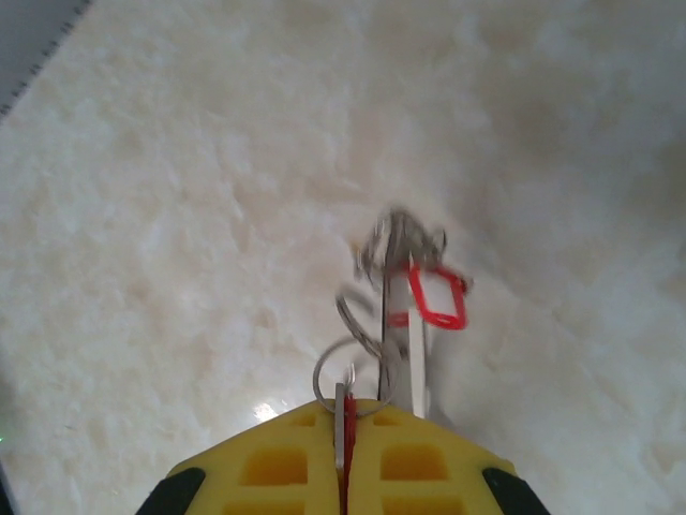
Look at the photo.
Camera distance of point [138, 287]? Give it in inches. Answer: ~12.9in
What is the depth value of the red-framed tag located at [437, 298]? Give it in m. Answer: ~0.185m
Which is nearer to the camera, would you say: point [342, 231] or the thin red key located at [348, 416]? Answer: the thin red key located at [348, 416]
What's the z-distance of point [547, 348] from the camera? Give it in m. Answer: ~0.223m
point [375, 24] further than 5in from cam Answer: yes
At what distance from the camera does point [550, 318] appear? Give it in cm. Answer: ~22.4cm
